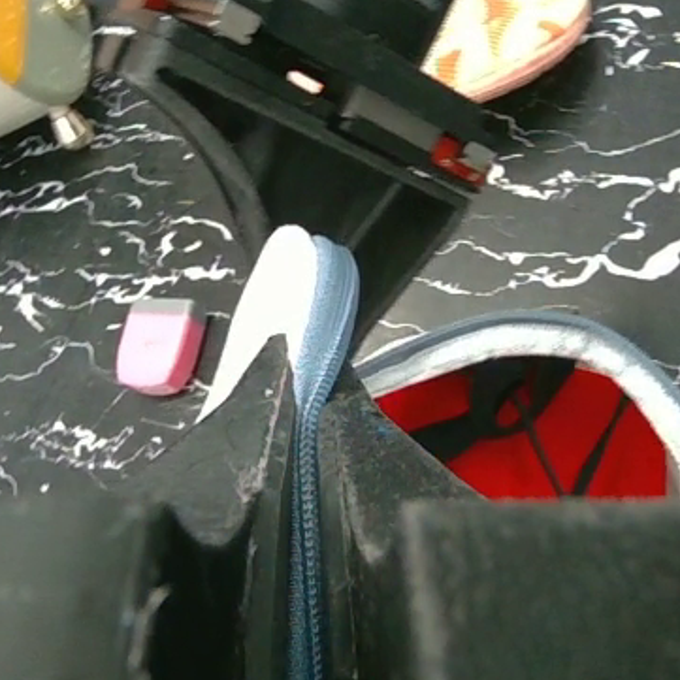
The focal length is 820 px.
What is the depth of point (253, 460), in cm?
9.0
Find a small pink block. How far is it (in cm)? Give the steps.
Position in the image: (164, 328)
Edges: (148, 394), (169, 300)
Span in the image = √((169 - 148)² + (394 - 300)²) = 96 px
Physical span ≈ 5.4 cm
Depth = focal length · physical span / span in the image = 820 · 5.4 / 96 = 46.1 cm
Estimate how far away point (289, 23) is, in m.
0.18
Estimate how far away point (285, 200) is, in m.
0.22
